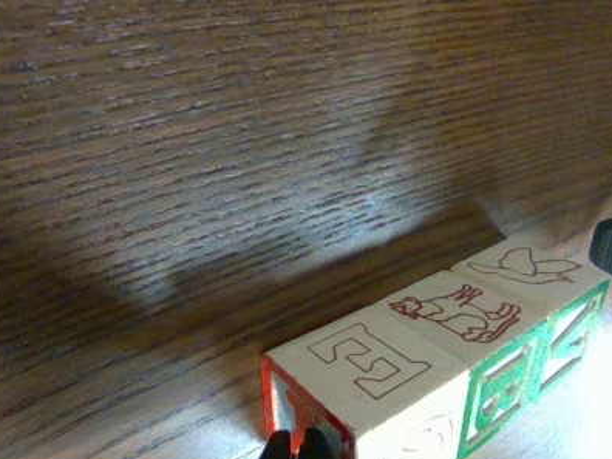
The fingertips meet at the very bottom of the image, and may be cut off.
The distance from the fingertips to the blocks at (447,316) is 0.05 m.
